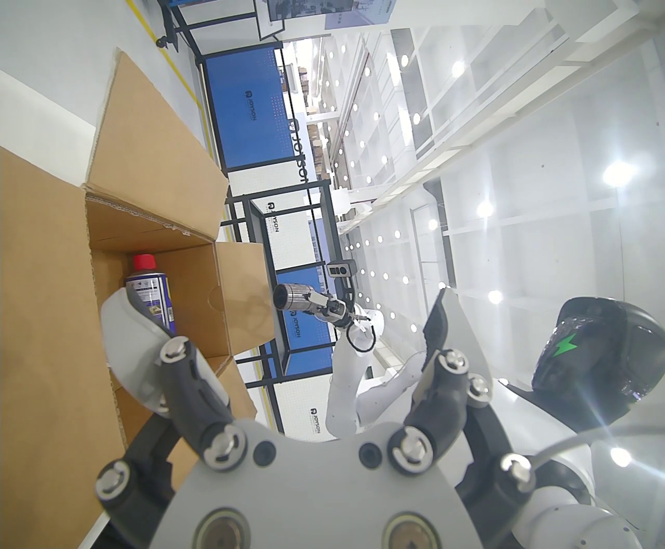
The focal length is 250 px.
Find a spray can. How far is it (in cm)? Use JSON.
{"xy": [151, 285], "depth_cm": 41.7}
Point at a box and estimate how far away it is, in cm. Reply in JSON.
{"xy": [153, 193], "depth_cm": 26.7}
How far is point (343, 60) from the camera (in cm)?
482.2
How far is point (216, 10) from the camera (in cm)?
246.1
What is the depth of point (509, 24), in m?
2.998
